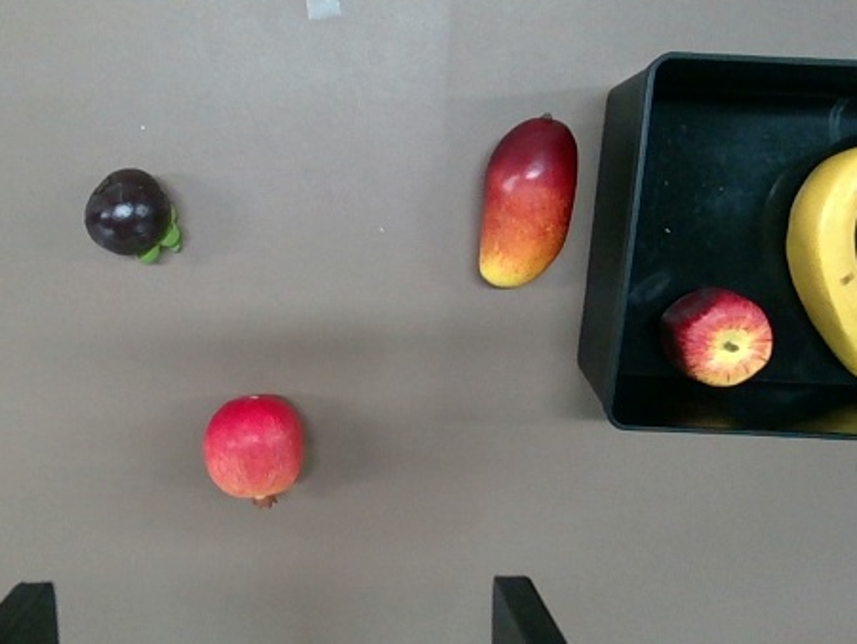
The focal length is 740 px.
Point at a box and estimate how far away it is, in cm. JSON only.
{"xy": [715, 138], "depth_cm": 54.6}
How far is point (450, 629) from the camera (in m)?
0.640
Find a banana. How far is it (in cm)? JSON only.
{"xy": [821, 237], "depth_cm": 52.8}
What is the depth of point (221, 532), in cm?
62.5
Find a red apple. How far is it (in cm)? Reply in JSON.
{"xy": [715, 332], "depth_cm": 51.8}
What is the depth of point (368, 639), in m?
0.644
